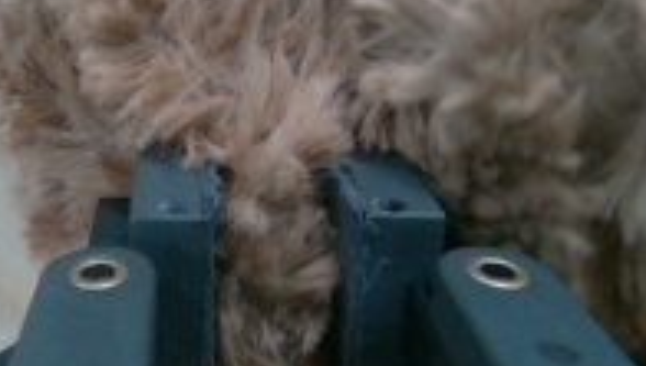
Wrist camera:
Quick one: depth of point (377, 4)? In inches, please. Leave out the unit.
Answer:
3.4
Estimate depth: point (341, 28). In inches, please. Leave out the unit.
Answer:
3.5
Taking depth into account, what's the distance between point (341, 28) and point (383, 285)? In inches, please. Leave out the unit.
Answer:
1.2
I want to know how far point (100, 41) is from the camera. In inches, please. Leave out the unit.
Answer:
3.3
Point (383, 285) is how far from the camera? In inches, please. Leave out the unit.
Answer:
3.1
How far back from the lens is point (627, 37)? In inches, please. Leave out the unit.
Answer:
3.2
